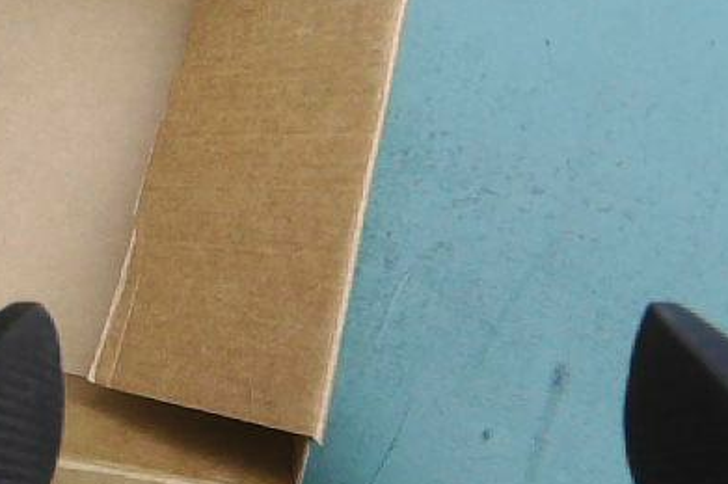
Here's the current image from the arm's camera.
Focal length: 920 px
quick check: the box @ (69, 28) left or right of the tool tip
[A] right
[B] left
B

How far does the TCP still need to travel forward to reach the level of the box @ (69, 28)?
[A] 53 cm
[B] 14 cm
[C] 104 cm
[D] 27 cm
D

